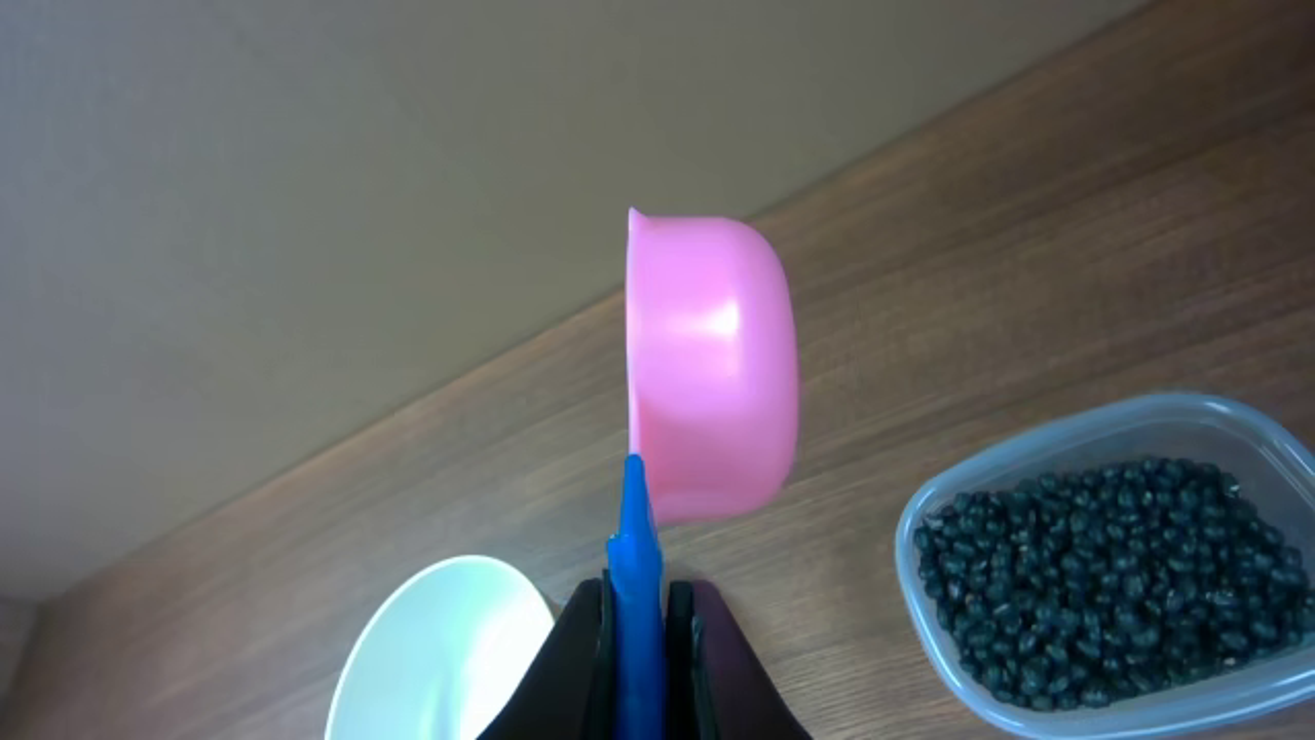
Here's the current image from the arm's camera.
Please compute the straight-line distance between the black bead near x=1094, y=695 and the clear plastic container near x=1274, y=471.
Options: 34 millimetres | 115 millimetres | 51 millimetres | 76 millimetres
115 millimetres
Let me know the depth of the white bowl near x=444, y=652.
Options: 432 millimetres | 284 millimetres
432 millimetres
